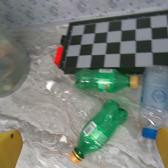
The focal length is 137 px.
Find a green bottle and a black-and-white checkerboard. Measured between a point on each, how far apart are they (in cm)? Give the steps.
Green bottle: at (101, 129), depth ≈ 28.7 cm
Black-and-white checkerboard: at (129, 38), depth ≈ 37.6 cm
Difference in the image plane ≈ 23.7 cm
Depth difference = 37.6 − 28.7 = 8.9 cm
Total distance = √(difference in the image plane² + depth difference²) = √(23.7² + 8.9²) = 25.3 cm
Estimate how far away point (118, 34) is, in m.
0.39
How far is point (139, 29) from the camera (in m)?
0.38
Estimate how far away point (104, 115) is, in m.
0.30
